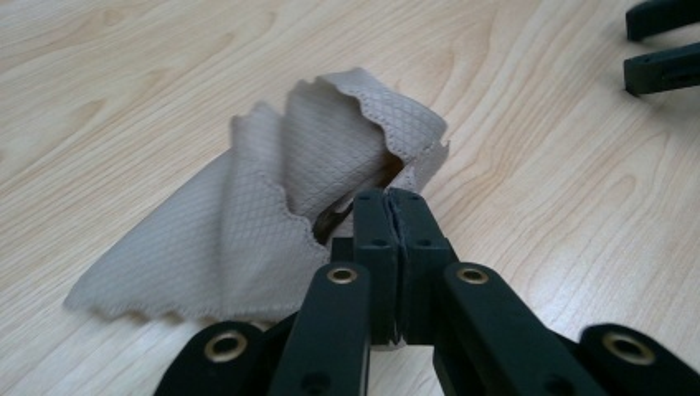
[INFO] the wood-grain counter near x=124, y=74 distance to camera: 20.1 centimeters
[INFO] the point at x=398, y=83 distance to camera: 21.4 centimeters
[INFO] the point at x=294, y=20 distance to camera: 23.3 centimeters
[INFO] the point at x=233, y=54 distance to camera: 21.5 centimeters
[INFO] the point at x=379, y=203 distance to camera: 9.8 centimeters
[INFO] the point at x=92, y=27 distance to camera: 21.6 centimeters
